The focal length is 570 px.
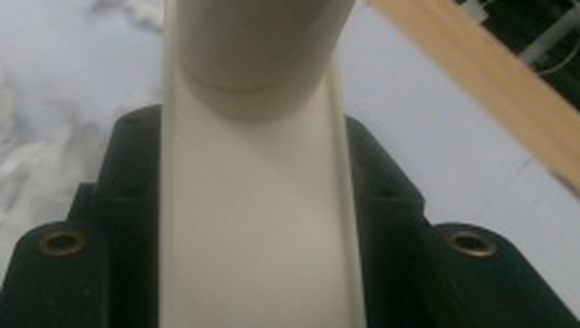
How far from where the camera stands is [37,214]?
18.9 cm

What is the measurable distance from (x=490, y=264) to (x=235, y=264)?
1.23 inches

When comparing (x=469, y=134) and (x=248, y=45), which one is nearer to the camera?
(x=248, y=45)

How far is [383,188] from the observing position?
0.296ft

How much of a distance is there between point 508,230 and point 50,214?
0.671 feet

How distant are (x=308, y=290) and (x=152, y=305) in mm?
21

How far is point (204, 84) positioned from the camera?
0.089 metres

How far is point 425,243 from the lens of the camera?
7.6 cm

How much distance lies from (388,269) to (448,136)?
9.01 inches

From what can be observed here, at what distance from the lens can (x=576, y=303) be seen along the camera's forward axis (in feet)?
0.902

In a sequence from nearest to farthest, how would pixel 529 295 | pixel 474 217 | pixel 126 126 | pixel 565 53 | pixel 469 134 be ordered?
pixel 529 295 → pixel 126 126 → pixel 474 217 → pixel 469 134 → pixel 565 53

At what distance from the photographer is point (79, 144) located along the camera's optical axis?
210 mm

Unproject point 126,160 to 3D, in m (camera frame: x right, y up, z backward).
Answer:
(-0.026, 0.001, -0.087)

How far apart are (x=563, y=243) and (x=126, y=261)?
26.3cm

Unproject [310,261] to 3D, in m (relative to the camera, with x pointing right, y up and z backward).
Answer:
(0.002, -0.013, -0.079)

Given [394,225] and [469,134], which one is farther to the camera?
[469,134]

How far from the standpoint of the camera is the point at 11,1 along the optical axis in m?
0.231

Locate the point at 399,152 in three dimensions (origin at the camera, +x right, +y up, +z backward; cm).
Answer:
(5.0, 0.6, -28.1)

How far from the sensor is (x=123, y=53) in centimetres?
24.3

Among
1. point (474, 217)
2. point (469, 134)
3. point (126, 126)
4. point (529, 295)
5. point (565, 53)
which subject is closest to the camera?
point (529, 295)

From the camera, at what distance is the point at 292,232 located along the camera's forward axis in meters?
0.080

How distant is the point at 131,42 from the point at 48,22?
3.8 centimetres
